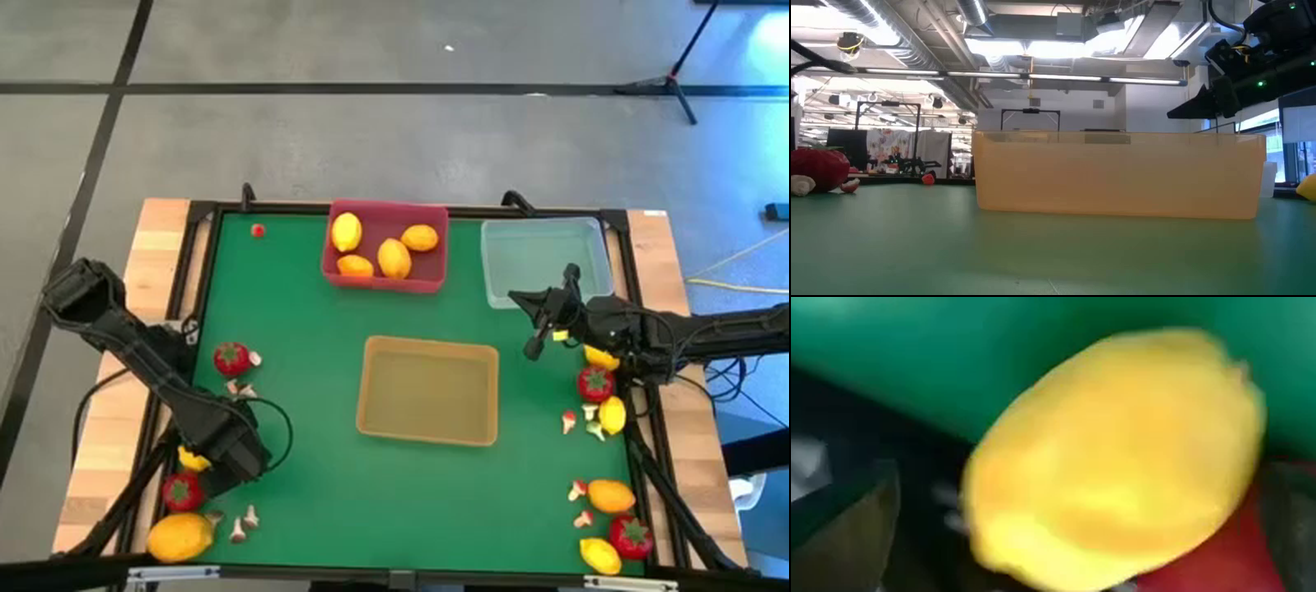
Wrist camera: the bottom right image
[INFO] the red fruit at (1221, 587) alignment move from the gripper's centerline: right: 4cm / down: 3cm
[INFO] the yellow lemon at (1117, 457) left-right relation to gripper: right
